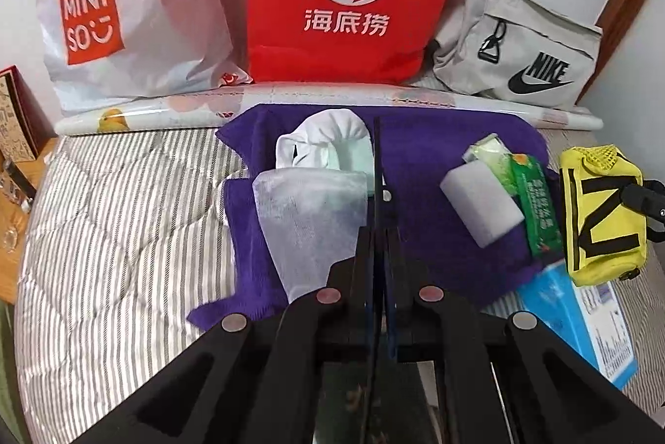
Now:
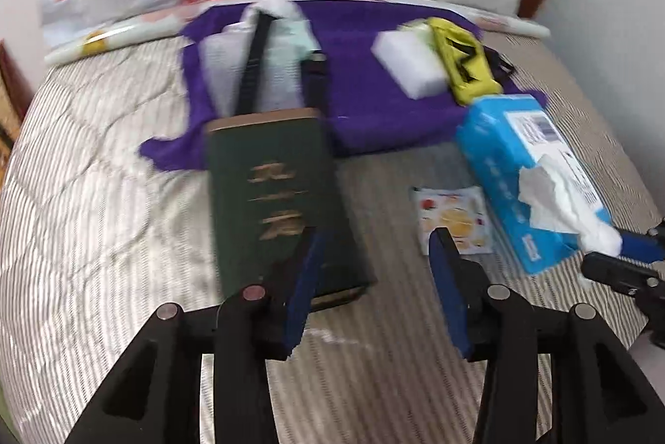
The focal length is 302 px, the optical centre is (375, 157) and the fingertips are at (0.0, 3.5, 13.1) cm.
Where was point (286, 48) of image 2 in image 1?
[350, 190]
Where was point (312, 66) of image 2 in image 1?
[379, 208]
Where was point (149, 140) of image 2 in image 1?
[202, 306]
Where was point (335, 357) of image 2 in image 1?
out of view
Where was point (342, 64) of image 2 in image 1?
[408, 198]
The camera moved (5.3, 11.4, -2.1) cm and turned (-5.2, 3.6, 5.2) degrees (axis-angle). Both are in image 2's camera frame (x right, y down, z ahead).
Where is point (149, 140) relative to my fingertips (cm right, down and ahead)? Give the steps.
Match in image 1: (202, 306)
Lens distortion: too large to triangulate
Estimated depth ≈ 18.5 cm
Right of the camera ≈ -17.5 cm
Down from the camera ≈ -1.3 cm
Offset = (right, down, depth) - fingertips = (-17.5, -1.3, 18.5) - (0.0, 3.5, 13.1) = (-17.5, -4.8, 5.4) cm
Would the fingertips close on that exact spot? no
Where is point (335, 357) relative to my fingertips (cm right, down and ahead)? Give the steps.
Match in image 1: out of view, so can't triangulate
Estimated depth ≈ 16.3 cm
Right of the camera ≈ -2.6 cm
Down from the camera ≈ 12.9 cm
Offset = (right, down, depth) - fingertips = (-2.6, 12.9, 16.3) - (0.0, 3.5, 13.1) = (-2.6, 9.4, 3.2) cm
Would the fingertips close on that exact spot? no
